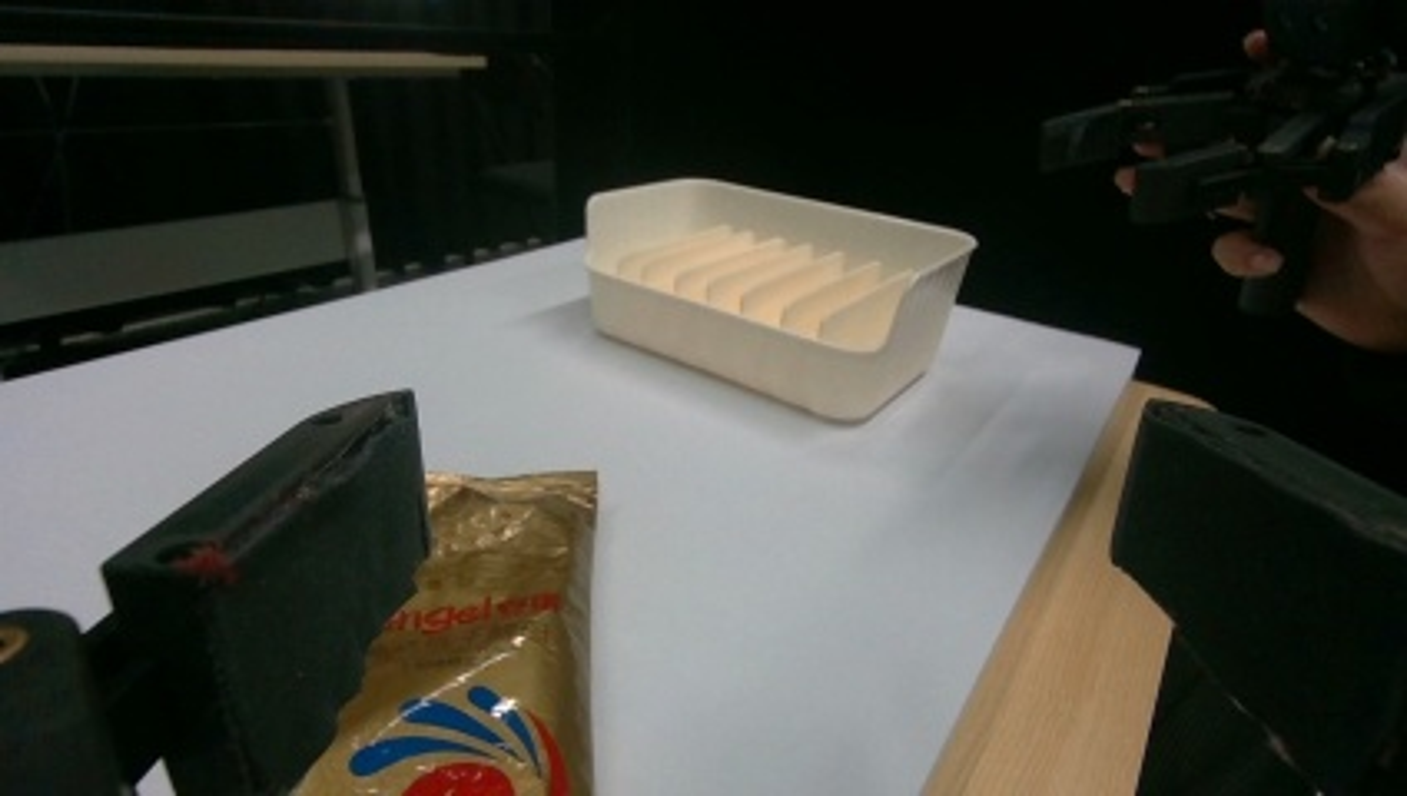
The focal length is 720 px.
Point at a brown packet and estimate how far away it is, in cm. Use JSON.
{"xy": [466, 718], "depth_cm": 19.6}
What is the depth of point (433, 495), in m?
0.288
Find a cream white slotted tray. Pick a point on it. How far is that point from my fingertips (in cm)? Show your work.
Where the fingertips would meet: at (769, 439), depth ≈ 11.2 cm
Cream white slotted tray: at (788, 290), depth ≈ 45.5 cm
Ahead = object depth − fingertip depth = 45.5 − 11.2 = 34.3 cm
Right of the fingertips ≈ 4.5 cm
Down from the fingertips ≈ -7.4 cm
Distance = √(ahead² + right² + down²) = √(34.3² + 4.5² + (-7.4)²) = 35.4 cm
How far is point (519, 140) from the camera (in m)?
2.354
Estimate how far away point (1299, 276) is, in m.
0.349
